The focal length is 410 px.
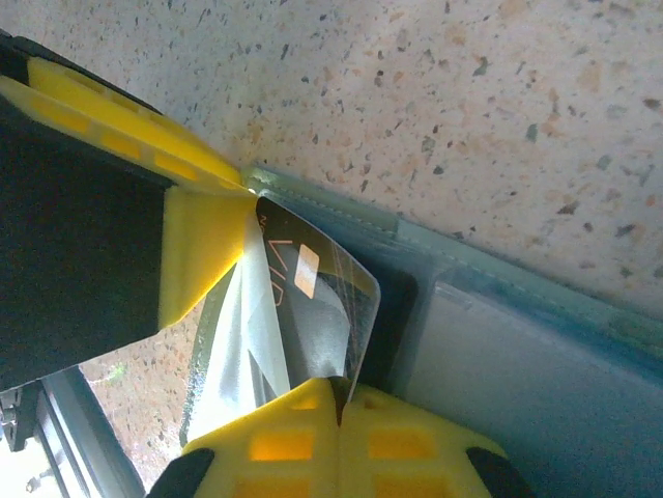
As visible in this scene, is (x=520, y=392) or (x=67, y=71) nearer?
(x=520, y=392)

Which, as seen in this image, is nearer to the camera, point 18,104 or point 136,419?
point 18,104

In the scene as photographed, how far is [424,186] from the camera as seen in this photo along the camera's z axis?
88 mm

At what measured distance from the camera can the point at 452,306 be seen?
0.274 feet

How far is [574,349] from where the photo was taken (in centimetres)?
6.9

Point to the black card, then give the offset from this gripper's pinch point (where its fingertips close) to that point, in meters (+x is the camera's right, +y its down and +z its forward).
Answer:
[295,249], offset (-0.010, -0.036, 0.006)

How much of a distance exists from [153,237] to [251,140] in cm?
5.5

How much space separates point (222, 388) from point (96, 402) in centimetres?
12.9

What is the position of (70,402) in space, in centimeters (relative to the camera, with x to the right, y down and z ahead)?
(-16.1, 9.1, 24.7)

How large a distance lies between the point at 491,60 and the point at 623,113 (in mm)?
25

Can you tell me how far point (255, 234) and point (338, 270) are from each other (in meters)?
0.030

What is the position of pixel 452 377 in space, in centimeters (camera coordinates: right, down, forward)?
(2.4, 2.5, 8.2)

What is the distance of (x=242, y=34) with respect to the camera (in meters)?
0.126

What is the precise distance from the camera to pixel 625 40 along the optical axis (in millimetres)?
65

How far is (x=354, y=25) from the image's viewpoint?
0.099 m

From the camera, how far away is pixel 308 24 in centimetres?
10.8

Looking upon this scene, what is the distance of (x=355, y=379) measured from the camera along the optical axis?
88mm

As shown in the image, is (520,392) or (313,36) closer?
(520,392)
